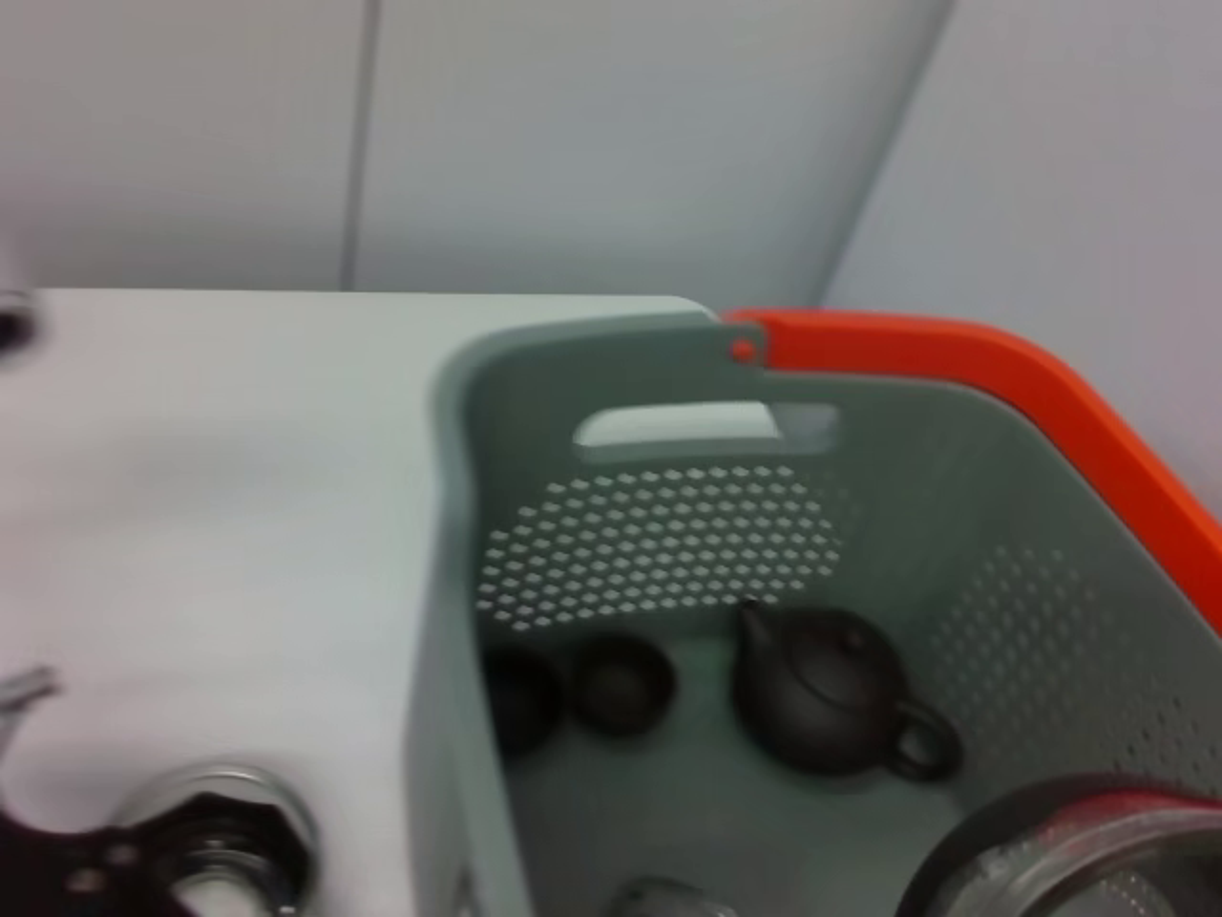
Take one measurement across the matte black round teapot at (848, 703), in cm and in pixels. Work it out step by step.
Real span ≈ 6.9 cm
Edge pixels: (842, 774), (856, 616)
Span in pixels = √((856 − 842)² + (774 − 616)²) = 159 px
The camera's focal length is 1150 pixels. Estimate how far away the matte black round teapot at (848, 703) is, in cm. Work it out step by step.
Distance from the camera = focal length × real span ÷ span in pixels = 1150 × 6.9 ÷ 159 = 49.9 cm
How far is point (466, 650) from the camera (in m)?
0.330
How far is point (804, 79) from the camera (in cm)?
72.4
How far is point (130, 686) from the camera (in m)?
0.471
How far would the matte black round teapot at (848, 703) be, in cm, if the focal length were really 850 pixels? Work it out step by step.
Distance from the camera = focal length × real span ÷ span in pixels = 850 × 6.9 ÷ 159 = 36.9 cm
